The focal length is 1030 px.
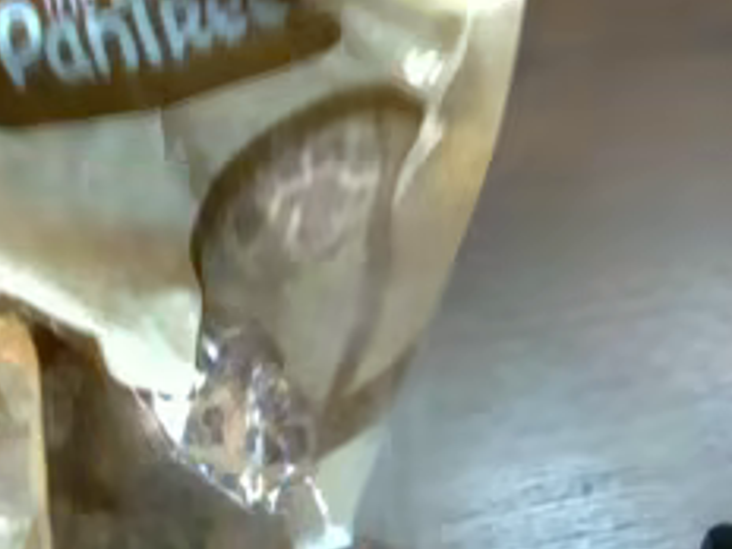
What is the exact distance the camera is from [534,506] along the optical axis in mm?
261

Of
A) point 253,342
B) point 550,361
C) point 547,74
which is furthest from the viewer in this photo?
point 550,361

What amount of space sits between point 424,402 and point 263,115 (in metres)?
0.093

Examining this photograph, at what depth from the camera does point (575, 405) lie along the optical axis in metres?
0.257

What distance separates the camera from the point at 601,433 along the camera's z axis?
26.2 cm

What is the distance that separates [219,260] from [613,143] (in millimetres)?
112

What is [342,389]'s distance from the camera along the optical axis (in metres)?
0.175

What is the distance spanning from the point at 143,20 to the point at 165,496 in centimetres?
8.1

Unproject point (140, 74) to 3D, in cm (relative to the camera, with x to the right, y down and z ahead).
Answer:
(-3.9, -3.4, 17.1)

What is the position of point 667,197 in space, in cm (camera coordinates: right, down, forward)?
(7.1, -1.9, 24.9)

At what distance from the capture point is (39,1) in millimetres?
161

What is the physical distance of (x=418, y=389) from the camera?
240 millimetres

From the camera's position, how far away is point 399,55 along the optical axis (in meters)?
0.187

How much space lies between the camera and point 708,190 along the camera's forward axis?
0.831 feet

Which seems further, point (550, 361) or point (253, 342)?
point (550, 361)

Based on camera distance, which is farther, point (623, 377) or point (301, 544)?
point (623, 377)

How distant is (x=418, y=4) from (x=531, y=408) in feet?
0.352

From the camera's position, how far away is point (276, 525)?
171mm

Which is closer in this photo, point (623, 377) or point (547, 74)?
point (547, 74)

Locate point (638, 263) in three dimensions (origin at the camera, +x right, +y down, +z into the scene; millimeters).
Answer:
(65, -3, 252)

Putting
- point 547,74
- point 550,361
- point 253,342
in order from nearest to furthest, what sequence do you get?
point 253,342
point 547,74
point 550,361

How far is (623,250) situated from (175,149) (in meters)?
0.122
